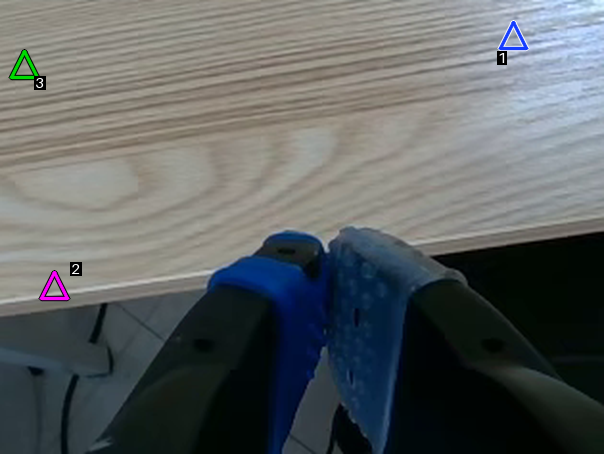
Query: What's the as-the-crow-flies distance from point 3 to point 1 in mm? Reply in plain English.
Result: Estimated: 132 mm.
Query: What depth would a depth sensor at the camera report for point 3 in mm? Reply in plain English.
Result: About 206 mm from the camera.
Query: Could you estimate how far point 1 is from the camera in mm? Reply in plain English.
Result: 198 mm from the camera.
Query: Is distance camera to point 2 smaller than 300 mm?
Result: Yep.
